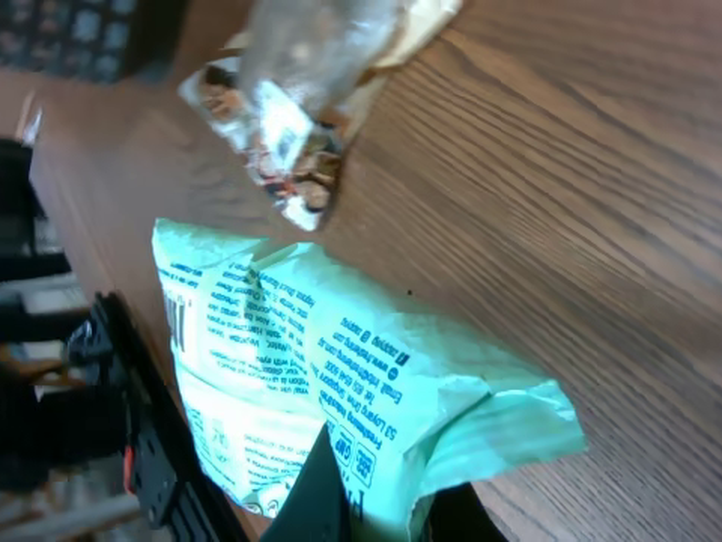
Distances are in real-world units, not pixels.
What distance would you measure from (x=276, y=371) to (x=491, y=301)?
0.480 ft

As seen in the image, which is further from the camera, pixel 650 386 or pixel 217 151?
pixel 217 151

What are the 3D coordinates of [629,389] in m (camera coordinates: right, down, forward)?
(0.106, 0.047, 0.184)

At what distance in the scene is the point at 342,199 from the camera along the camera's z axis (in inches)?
11.96

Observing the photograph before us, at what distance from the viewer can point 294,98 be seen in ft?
0.933

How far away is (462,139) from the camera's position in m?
0.243

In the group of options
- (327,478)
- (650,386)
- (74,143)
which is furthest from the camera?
(74,143)

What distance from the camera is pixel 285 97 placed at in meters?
0.289

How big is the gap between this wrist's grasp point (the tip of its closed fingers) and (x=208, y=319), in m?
0.050

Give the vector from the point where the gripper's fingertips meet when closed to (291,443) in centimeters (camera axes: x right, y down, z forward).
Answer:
(-2.3, 0.4, 1.4)

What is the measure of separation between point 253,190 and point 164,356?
18.9 centimetres

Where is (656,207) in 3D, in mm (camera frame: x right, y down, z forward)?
(115, -25, 179)

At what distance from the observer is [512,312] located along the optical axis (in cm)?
22.0

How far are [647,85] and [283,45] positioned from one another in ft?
0.668

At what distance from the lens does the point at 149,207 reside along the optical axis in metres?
0.498

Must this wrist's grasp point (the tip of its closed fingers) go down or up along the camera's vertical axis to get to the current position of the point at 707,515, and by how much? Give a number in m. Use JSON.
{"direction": "down", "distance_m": 0.053}

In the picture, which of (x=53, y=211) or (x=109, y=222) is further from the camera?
(x=53, y=211)

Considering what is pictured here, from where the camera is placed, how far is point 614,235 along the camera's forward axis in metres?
0.190

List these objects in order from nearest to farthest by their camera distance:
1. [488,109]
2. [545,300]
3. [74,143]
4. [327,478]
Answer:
[327,478] < [545,300] < [488,109] < [74,143]

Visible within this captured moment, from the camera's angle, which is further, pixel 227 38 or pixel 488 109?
pixel 227 38

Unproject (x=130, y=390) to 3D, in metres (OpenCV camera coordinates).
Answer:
(-0.199, 0.104, 0.438)

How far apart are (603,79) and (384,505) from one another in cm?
19.5

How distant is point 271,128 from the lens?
298 mm

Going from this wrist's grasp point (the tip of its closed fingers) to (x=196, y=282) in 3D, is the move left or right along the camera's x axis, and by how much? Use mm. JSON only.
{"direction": "left", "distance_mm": 44}

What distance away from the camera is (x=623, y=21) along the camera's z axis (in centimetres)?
19.0

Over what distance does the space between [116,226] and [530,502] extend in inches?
19.94

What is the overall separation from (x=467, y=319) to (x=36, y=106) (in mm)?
823
